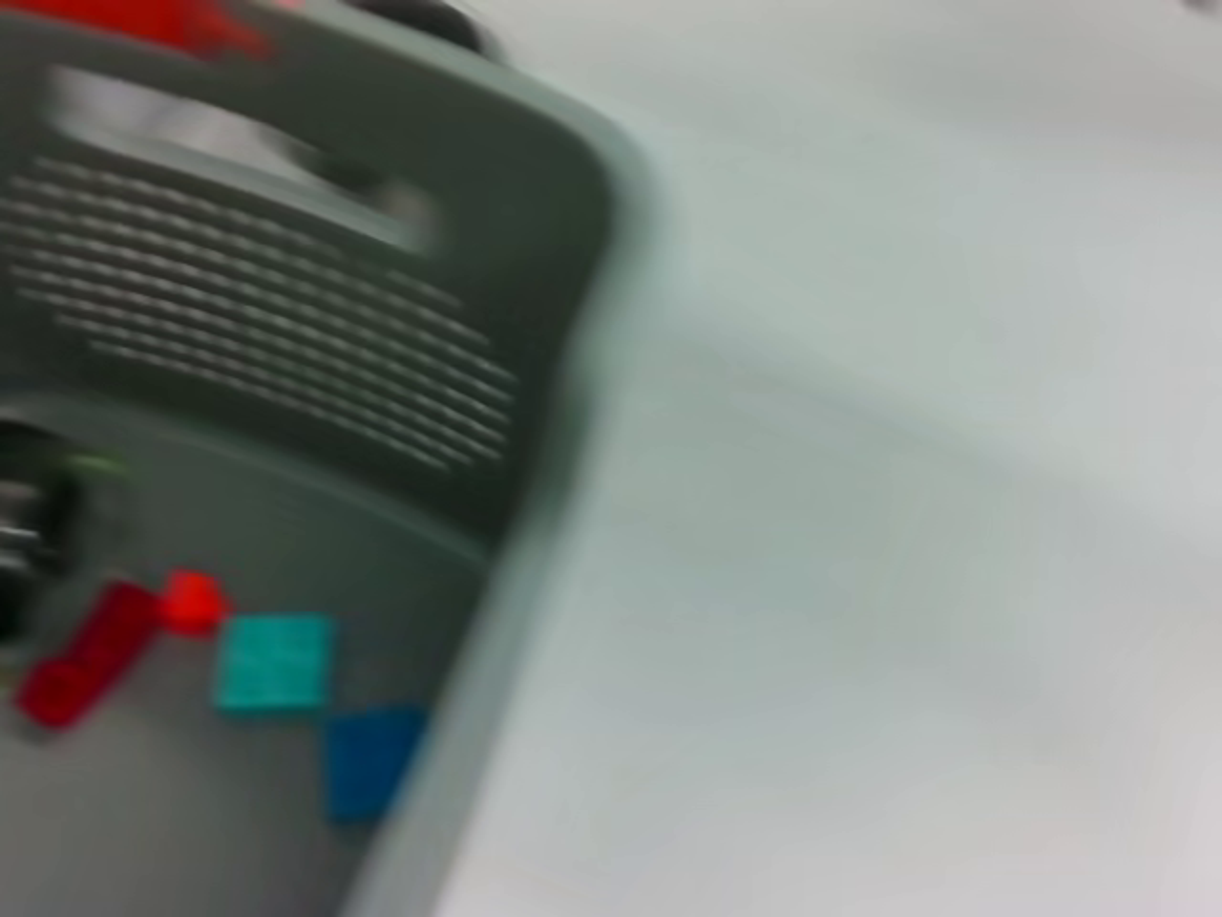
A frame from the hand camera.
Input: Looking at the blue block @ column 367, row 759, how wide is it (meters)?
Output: 0.025
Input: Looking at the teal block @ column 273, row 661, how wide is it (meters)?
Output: 0.035
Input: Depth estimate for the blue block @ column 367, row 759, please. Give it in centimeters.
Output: 36.0
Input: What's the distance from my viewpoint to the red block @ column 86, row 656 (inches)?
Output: 14.4
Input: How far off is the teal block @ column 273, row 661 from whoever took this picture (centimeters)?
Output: 37.1
